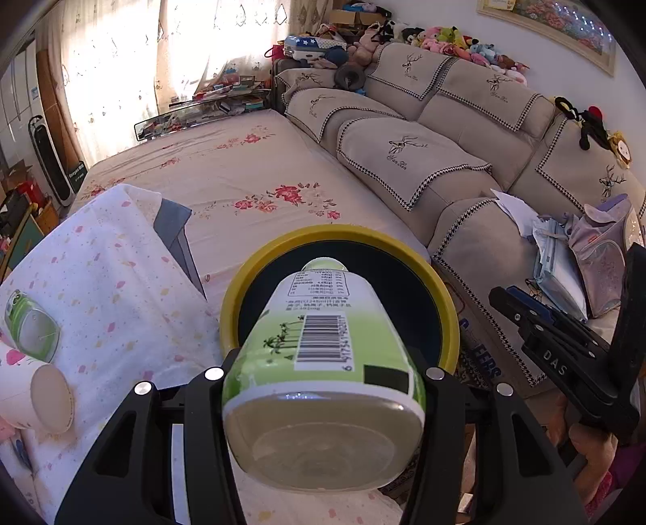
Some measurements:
What's nearer the camera in this picture, point column 512, row 139 or point column 491, row 392?
(1) point column 512, row 139
(2) point column 491, row 392
(2)
Please tell me the depth of the green-and-white drink bottle @ column 323, row 363 as seen from the camera.
(1) 1.4 inches
(2) 4.6 inches
(3) 2.6 inches
(3)
How distant is the green-and-white drink bottle @ column 323, row 363 from point column 272, row 229?
(1) 23.6 inches
(2) 36.0 inches
(3) 15.4 inches
(2)
Compute the depth of point column 196, row 132 in camera coordinates.
(1) 106.7 inches
(2) 62.3 inches
(2)
How distant is point column 517, row 385 from point column 128, row 218?
(1) 42.7 inches
(2) 27.2 inches
(1)
So which is further, point column 128, row 218 or point column 331, row 126?
(1) point column 128, row 218
(2) point column 331, row 126
(2)
Point column 517, row 385 — depth?
(1) 23.1 inches
(2) 10.1 inches
(3) 15.3 inches
(4) 6.7 inches
(1)
